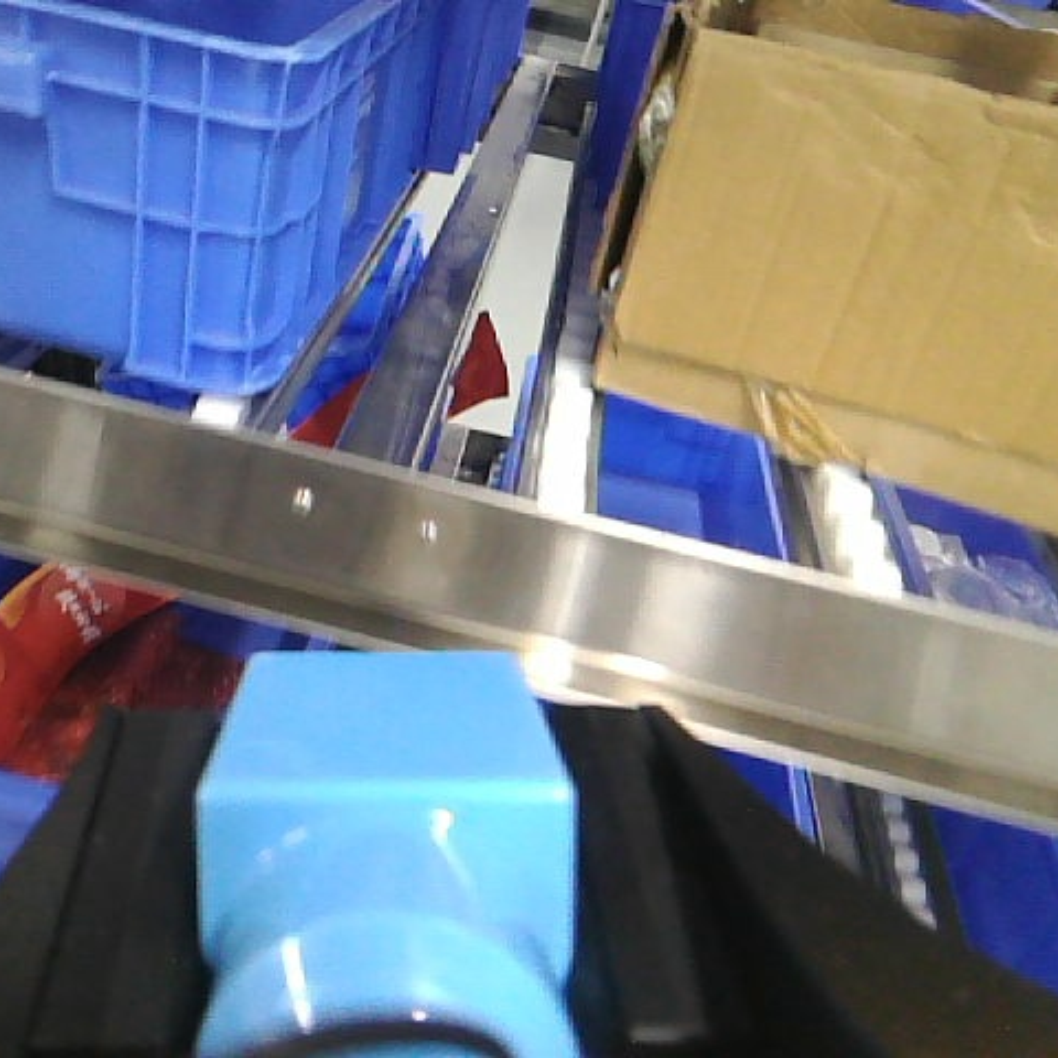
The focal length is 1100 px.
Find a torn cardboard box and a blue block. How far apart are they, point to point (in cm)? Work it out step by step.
Torn cardboard box: at (849, 236), depth ≈ 51.2 cm
Blue block: at (389, 810), depth ≈ 9.0 cm
Difference in the image plane ≈ 26.4 cm
Depth difference = 51.2 - 9.0 = 42.2 cm
Straight-line distance = √(difference in the image plane² + depth difference²) = √(26.4² + 42.2²) = 49.8 cm
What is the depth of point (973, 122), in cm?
47.3
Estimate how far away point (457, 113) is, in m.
0.848
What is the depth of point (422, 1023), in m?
0.075
